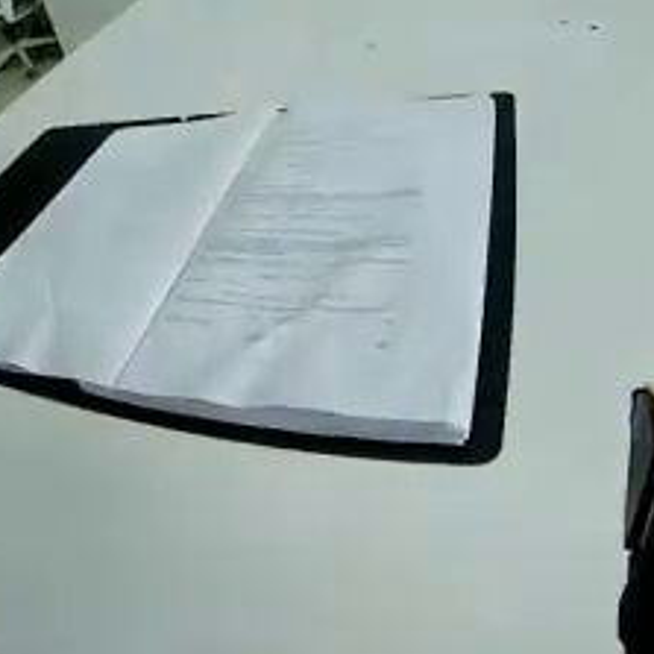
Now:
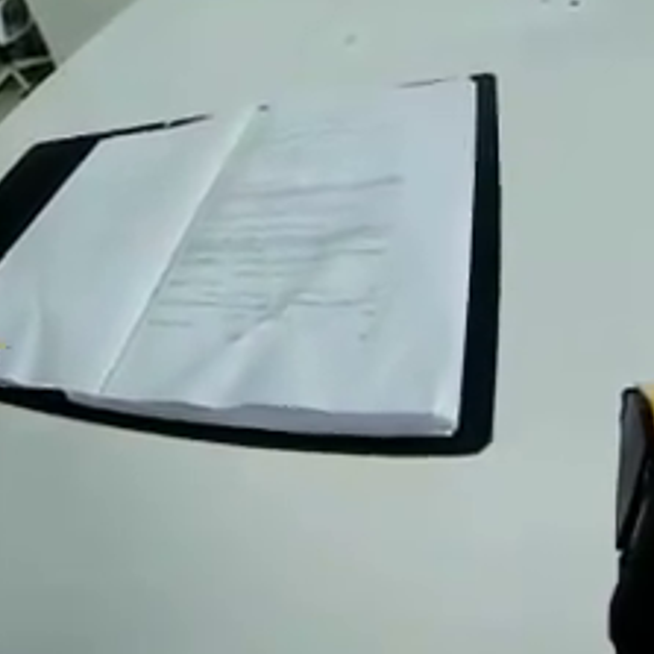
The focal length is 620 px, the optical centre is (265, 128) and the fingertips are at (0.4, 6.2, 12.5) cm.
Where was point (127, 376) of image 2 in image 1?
[142, 370]
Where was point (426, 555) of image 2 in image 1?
[436, 557]
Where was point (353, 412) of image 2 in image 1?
[369, 417]
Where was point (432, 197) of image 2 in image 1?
[451, 211]
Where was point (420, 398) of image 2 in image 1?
[436, 407]
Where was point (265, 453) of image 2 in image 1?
[281, 452]
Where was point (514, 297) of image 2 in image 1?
[527, 314]
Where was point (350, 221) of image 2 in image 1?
[370, 230]
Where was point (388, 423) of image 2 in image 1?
[404, 430]
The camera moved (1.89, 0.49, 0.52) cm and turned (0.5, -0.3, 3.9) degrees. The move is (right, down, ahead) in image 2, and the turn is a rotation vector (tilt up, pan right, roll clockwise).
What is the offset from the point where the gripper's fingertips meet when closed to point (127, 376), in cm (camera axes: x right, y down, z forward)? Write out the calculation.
Match in image 1: (142, 370)
Lens distortion: too large to triangulate
Estimated depth ≈ 30.8 cm
Right of the camera ≈ -7.4 cm
Down from the camera ≈ 13.3 cm
From the fingertips = (right, down, depth) − fingertips = (-7.4, 13.3, 30.8) − (0.4, 6.2, 12.5) = (-7.8, 7.1, 18.3) cm
Would closing now pinch that exact spot? no
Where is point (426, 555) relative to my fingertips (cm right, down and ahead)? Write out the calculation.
Match in image 1: (436, 557)
Lens distortion: too large to triangulate
Estimated depth ≈ 18.8 cm
Right of the camera ≈ 6.1 cm
Down from the camera ≈ 16.2 cm
From the fingertips = (right, down, depth) − fingertips = (6.1, 16.2, 18.8) − (0.4, 6.2, 12.5) = (5.7, 10.0, 6.3) cm
Would closing now pinch that exact spot? no
